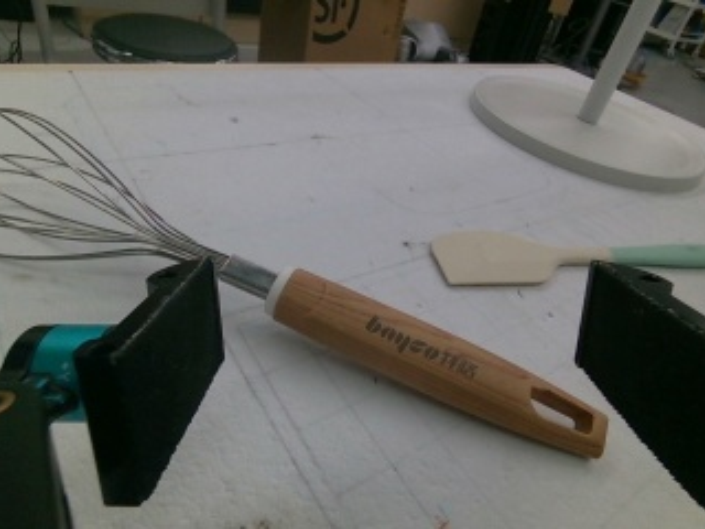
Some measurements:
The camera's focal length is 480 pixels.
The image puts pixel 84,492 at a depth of 0.119 metres.
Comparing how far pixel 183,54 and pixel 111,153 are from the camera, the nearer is pixel 111,153.
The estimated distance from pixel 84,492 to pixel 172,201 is 0.143 metres.
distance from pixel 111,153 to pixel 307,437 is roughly 0.193 metres
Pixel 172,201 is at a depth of 0.231 metres.
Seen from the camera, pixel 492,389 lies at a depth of 0.156 metres.
